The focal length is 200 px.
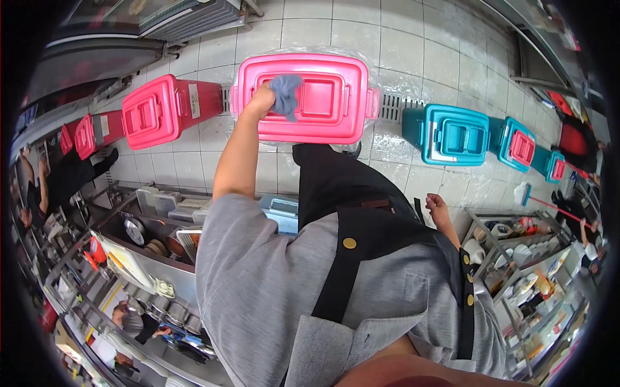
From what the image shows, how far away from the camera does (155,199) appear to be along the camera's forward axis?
1.166 metres

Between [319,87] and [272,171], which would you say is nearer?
[319,87]

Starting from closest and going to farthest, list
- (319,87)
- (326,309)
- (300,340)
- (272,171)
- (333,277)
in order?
(300,340) < (326,309) < (333,277) < (319,87) < (272,171)

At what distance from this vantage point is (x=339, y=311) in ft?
0.515

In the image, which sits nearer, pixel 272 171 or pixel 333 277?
pixel 333 277

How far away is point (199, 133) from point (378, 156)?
125.1 cm

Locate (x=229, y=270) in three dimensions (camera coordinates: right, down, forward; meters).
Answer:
(-0.083, 0.075, 0.171)

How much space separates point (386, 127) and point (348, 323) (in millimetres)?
1210

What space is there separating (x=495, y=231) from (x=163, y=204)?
8.413 feet

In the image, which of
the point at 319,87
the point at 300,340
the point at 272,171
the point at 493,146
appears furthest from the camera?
the point at 272,171

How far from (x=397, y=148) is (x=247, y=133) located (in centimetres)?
108.1

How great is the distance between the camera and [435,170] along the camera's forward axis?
1.223 m

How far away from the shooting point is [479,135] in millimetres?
691

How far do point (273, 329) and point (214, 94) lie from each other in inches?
52.56

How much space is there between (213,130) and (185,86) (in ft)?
1.781

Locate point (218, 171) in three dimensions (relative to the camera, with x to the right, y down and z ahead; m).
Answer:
(-0.186, -0.044, 0.355)

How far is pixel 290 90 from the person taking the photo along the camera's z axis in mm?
463

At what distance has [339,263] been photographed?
7.87 inches

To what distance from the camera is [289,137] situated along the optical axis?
2.291 ft

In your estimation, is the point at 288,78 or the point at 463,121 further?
the point at 463,121

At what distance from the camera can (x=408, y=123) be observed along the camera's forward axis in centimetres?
104.3

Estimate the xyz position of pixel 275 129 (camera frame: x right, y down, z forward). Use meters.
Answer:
(-0.132, -0.222, 0.651)

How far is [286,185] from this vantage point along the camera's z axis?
1.347 meters
